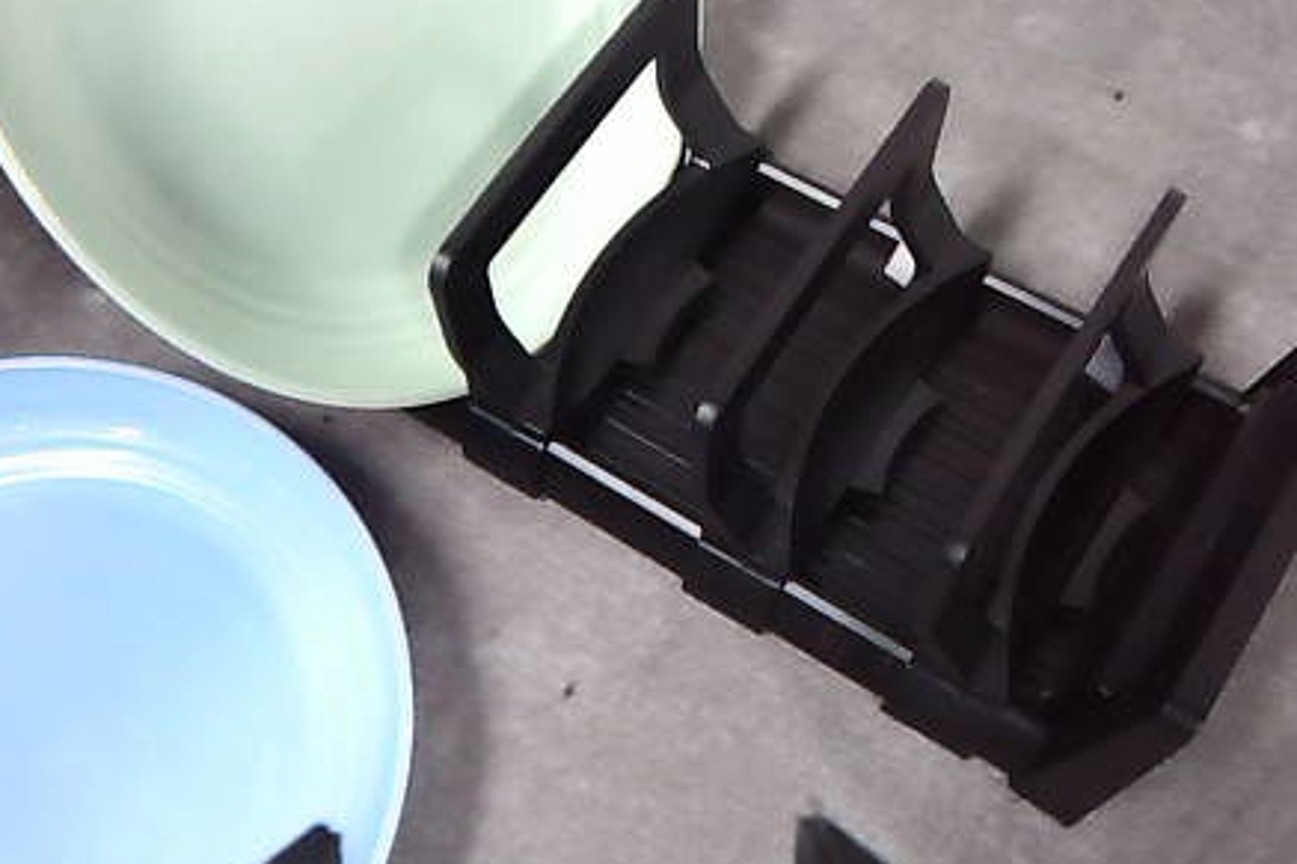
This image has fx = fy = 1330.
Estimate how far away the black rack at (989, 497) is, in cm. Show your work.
Real span ≈ 17.9 cm
Edge pixels: (520, 145), (1284, 567)
Apparent span = √((1284 − 520)² + (567 − 145)²) = 873 px
Distance from the camera = focal length × real span / apparent span = 1330 × 17.9 / 873 = 27.3 cm
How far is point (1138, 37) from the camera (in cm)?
39.8
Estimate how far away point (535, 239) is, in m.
0.36
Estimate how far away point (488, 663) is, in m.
0.34
